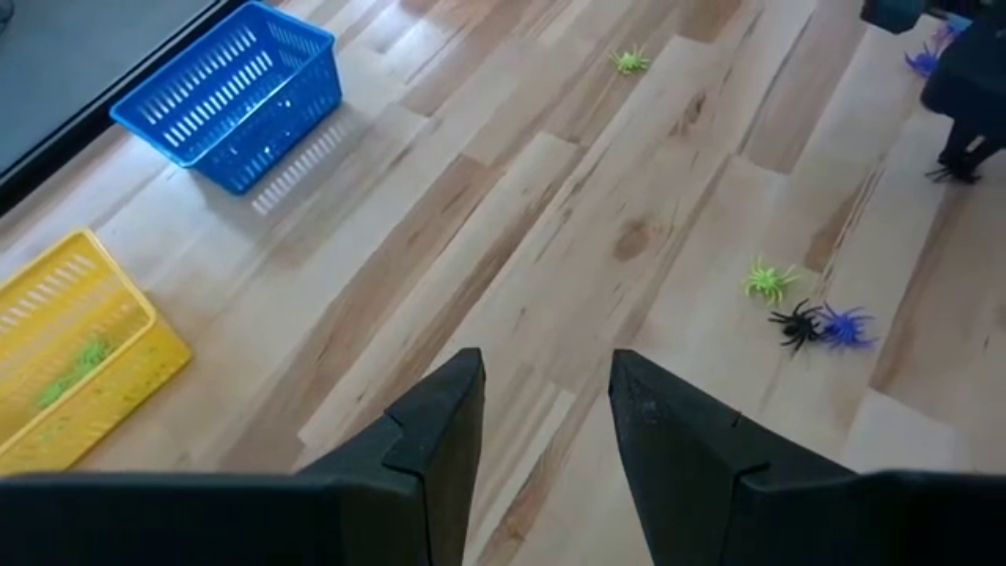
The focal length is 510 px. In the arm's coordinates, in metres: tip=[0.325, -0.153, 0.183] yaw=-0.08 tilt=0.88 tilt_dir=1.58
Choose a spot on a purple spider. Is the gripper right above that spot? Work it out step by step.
Purple spider: at (843, 323)
Going straight down, the gripper lands at: (564, 497)
Error right in the picture: about 0.169 m
Error up in the picture: about 0.091 m
Picture right, in the arm's axes = (cos(yaw), sin(yaw)) = (cos(-0.08), sin(-0.08)) = (0.997, -0.080)
Picture up, in the arm's axes = (-sin(yaw), cos(yaw)) = (0.080, 0.997)
Move = error right * picture right + error up * picture up = 0.169 * (0.997, -0.080) + 0.091 * (0.080, 0.997) = (0.176, 0.077) m
Goal = tip + move = (0.325, -0.153) + (0.176, 0.077) = (0.501, -0.076) m
Distance to move = sqrt(0.176^2 + 0.077^2) = 0.192 m
Lined up (within 0.02 m)? 0.192 >= 0.02, so no
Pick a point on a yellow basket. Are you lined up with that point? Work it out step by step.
Yellow basket: at (74, 304)
Going straight down, the gripper lands at: (564, 497)
Error right in the picture: about -0.331 m
Error up in the picture: about 0.128 m
Picture right, in the arm's axes = (cos(yaw), sin(yaw)) = (cos(-0.08), sin(-0.08)) = (0.997, -0.080)
Picture up, in the arm's axes = (-sin(yaw), cos(yaw)) = (0.080, 0.997)
Move = error right * picture right + error up * picture up = -0.331 * (0.997, -0.080) + 0.128 * (0.080, 0.997) = (-0.320, 0.154) m
Goal = tip + move = (0.325, -0.153) + (-0.320, 0.154) = (0.005, 0.001) m
Distance to move = sqrt((-0.320)^2 + 0.154^2) = 0.355 m
Lined up (within 0.02 m)? 0.355 >= 0.02, so no
